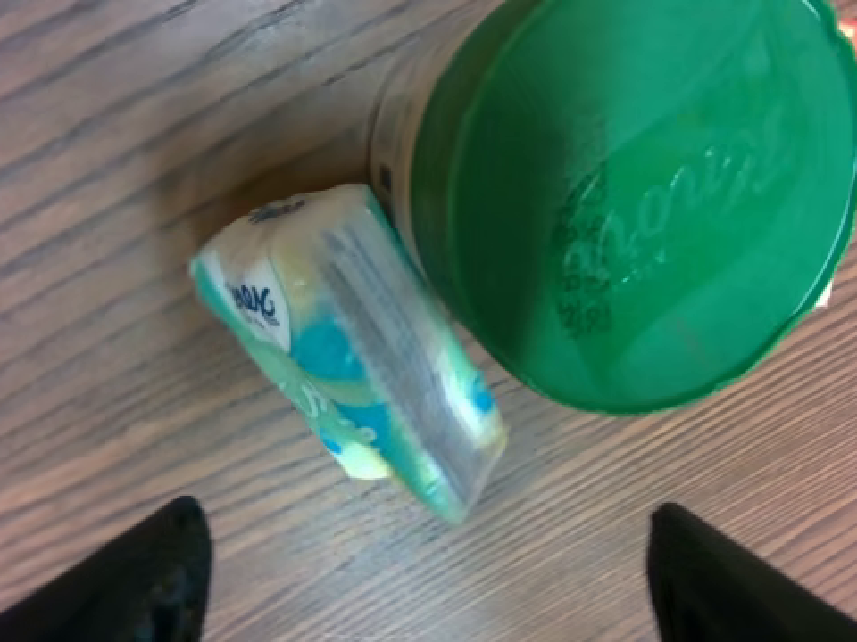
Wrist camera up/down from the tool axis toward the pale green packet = up
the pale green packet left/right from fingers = left by 24 mm
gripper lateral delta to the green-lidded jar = right by 24 mm
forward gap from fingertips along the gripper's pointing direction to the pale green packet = 24 mm
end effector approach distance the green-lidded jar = 8 mm
